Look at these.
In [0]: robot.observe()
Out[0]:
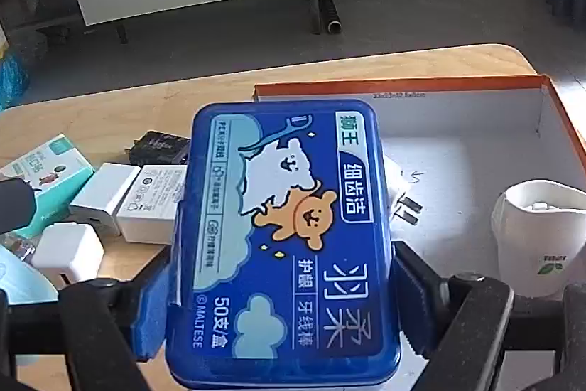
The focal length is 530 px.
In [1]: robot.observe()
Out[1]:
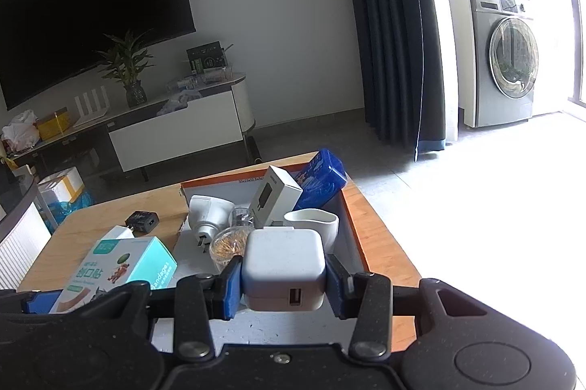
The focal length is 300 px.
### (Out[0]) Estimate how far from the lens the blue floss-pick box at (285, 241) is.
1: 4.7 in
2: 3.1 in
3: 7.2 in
1

